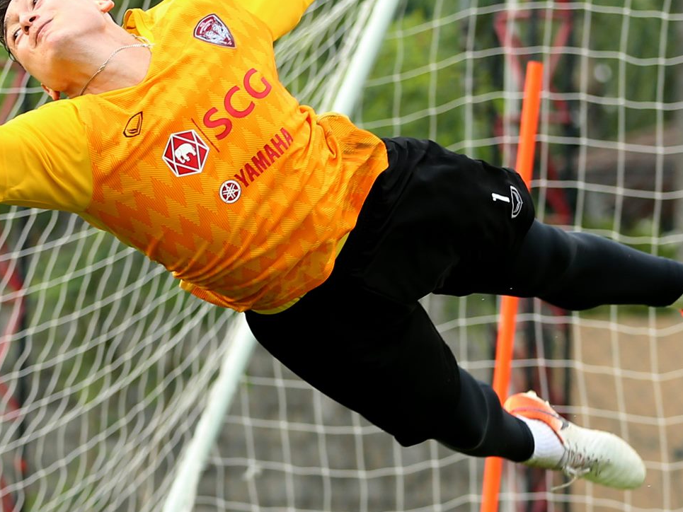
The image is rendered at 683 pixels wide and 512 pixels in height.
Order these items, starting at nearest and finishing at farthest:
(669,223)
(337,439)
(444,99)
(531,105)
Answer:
1. (531,105)
2. (444,99)
3. (337,439)
4. (669,223)

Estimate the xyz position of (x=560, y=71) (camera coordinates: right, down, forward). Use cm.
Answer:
(136, -114, 1914)

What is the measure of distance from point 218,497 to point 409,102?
3736 mm

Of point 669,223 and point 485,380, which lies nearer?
point 485,380

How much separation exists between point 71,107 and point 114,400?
1112cm

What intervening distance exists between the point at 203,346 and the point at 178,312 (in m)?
0.43

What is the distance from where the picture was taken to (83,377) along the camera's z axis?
53.8 feet

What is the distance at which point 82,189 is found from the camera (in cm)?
671

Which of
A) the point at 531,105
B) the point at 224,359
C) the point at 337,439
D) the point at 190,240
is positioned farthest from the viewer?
the point at 337,439

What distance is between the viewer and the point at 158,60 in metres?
7.01

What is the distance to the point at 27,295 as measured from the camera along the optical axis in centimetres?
1459

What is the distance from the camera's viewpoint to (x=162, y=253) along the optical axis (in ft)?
23.2

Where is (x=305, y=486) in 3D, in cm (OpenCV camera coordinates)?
(-28, 180, 2385)

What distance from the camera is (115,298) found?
13521mm

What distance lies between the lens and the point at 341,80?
43.7 feet

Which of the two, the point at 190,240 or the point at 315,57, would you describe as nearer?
the point at 190,240

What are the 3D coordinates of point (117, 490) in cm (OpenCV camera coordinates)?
(-116, 122, 1596)

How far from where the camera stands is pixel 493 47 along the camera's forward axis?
21194mm

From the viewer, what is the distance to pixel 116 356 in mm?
15032

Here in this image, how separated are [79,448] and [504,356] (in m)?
5.85

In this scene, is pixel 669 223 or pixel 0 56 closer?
pixel 0 56

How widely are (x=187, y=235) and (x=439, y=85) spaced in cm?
1101

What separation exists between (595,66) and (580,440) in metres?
30.7
